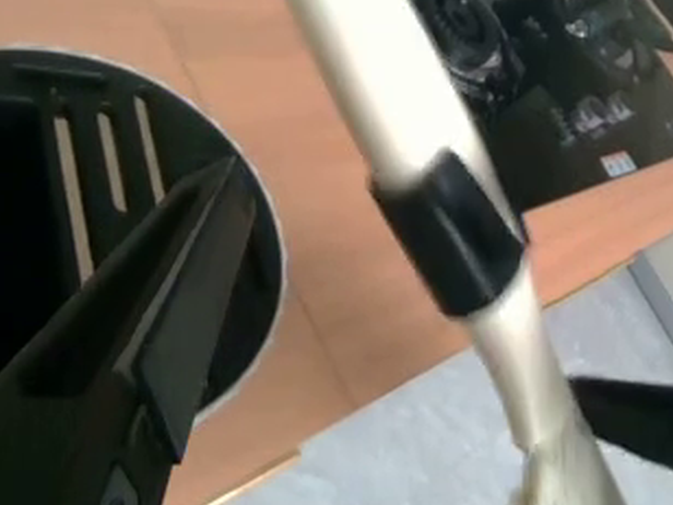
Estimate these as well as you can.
### depth of the holder @ 31,75
Measure in m. Round it.
around 0.25m

### How far back from the lens is pixel 459,414, in m? Round it.
around 1.61m

### Estimate, in the real 3D scene, the distance from pixel 368,451 to the holder @ 31,75. Measure in m. Round it.
around 1.29m

### What is the true 3D distance from pixel 492,488 to pixel 671,259, in m? Round it.
around 0.90m

### Tell me how far it is between pixel 416,77 and pixel 551,149. Measure in m. Round it.
around 0.72m

### does pixel 324,237 exceed 1m in distance from the camera
no

